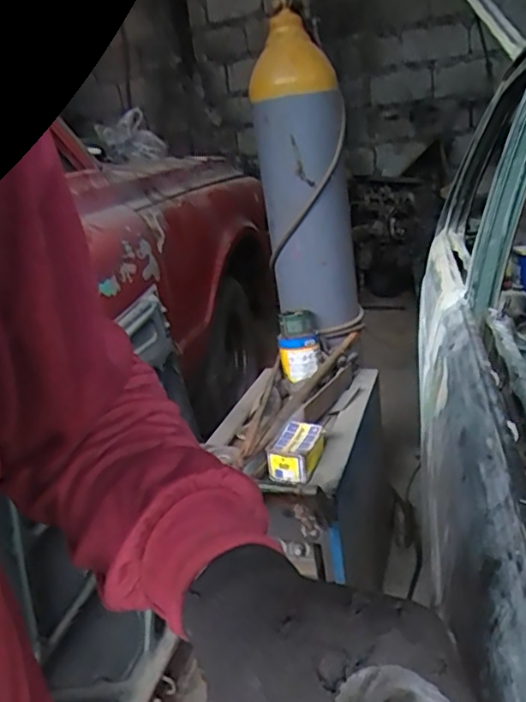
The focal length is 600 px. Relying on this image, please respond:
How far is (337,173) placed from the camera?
148.6cm

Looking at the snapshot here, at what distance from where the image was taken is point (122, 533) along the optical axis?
1.068ft

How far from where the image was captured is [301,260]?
4.850ft

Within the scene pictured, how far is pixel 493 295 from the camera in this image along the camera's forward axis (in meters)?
0.897

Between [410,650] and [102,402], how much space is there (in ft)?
0.745

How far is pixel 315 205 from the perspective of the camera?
144.4 centimetres

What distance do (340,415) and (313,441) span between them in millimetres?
201

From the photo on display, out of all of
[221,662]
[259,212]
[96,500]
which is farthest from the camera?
[259,212]

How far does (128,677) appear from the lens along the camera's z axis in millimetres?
1366

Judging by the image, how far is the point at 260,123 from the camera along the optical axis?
4.667 ft

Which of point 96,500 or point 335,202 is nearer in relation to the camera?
point 96,500

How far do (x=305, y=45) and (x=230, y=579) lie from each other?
1.291 meters

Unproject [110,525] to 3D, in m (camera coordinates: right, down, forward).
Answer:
(-0.084, 0.096, 0.329)

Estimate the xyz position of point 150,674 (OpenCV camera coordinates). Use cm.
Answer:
(-26.6, 76.3, 140.9)

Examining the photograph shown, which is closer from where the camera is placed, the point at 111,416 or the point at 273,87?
the point at 111,416

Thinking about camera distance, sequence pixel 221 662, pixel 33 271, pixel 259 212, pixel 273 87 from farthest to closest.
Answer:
pixel 259 212
pixel 273 87
pixel 33 271
pixel 221 662

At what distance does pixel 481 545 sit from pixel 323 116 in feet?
3.838

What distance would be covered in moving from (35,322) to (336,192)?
1301 mm

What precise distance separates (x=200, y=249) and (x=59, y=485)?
6.114 ft

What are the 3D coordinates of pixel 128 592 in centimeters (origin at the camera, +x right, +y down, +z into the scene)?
(-6.9, 12.5, 30.9)

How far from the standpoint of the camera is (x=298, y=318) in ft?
4.913

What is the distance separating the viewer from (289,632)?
222 mm

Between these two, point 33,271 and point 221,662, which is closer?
point 221,662
